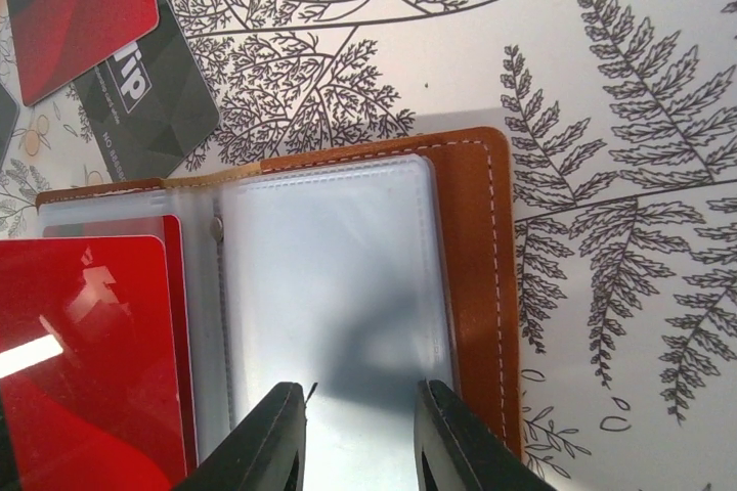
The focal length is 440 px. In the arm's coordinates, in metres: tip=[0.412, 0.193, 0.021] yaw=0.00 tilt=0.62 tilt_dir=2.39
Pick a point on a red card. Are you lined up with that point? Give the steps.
Red card: at (70, 33)
Spot straight below the gripper: (373, 400)
Error right in the image: about -0.125 m
Error up in the image: about 0.112 m
Image right, in the arm's axes = (cos(yaw), sin(yaw)) = (cos(0.00), sin(0.00)) = (1.000, 0.000)
Image up, in the arm's axes = (-sin(yaw), cos(yaw)) = (0.000, 1.000)
Move = error right * image right + error up * image up = -0.125 * (1.000, 0.000) + 0.112 * (0.000, 1.000) = (-0.125, 0.112) m
Target = tip + move = (0.412, 0.193) + (-0.125, 0.112) = (0.287, 0.305) m
Distance to move = sqrt((-0.125)^2 + 0.112^2) = 0.168 m
Lined up (within 0.02 m)? 0.168 >= 0.02, so no
